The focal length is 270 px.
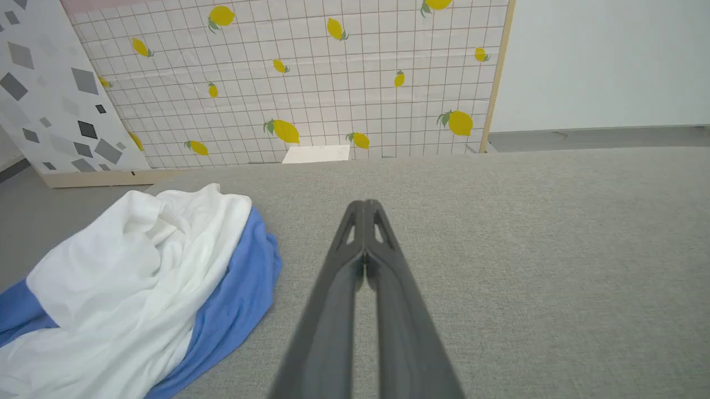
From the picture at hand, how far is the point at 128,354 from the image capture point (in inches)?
6.87

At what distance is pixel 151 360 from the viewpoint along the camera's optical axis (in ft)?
0.60

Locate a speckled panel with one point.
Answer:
(47,93)

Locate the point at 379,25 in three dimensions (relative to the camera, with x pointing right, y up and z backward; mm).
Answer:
(67, 472, -714)

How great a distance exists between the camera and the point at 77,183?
109.9 cm

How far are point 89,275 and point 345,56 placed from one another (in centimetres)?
75.7

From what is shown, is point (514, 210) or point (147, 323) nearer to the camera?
point (147, 323)

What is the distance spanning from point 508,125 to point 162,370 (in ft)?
4.02

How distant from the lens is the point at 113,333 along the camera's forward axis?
0.18m

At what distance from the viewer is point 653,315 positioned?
203 millimetres

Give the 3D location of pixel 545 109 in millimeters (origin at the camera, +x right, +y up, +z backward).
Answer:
(730, 348, -1017)

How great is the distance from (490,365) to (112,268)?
28.8 centimetres

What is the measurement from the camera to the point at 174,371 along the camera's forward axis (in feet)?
0.63

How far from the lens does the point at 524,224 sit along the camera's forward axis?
28.8cm

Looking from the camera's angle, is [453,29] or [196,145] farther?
[196,145]

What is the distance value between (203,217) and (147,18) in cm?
79.5

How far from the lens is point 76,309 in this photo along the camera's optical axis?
0.18 metres

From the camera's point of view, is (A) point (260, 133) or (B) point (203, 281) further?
(A) point (260, 133)
